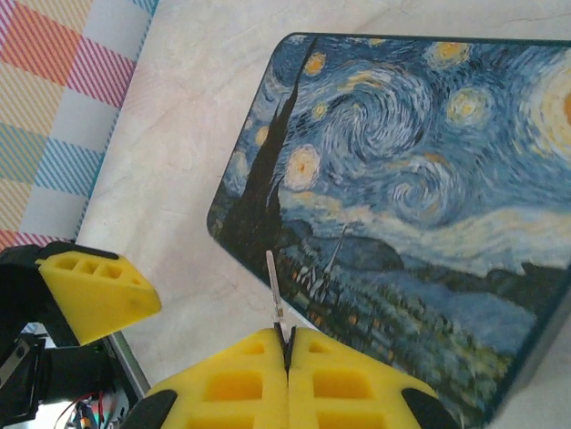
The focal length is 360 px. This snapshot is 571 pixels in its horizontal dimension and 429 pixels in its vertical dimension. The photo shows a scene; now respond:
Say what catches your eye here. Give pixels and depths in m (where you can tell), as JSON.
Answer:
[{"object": "box", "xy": [422, 178], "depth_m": 0.133}, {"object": "key", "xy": [276, 291]}]

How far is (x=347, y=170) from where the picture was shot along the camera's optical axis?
158 mm

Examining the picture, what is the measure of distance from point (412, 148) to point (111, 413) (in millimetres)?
434

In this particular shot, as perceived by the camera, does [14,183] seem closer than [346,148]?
No

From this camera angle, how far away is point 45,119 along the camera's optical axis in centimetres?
57.8

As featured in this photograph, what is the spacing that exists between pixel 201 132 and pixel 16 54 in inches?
14.51

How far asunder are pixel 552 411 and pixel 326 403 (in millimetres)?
150

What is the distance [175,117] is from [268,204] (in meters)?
0.31

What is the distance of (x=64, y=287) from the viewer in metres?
0.19

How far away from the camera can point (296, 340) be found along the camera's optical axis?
0.08m

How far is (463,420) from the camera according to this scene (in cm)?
10.9

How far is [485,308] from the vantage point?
0.11 meters

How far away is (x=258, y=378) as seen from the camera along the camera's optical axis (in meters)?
0.07

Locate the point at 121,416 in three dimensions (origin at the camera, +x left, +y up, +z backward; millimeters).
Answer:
(177, -219, -380)

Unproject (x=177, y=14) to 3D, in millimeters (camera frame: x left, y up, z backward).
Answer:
(156, 289, -511)

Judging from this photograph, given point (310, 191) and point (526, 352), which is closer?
point (526, 352)

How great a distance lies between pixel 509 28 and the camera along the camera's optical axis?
0.19m
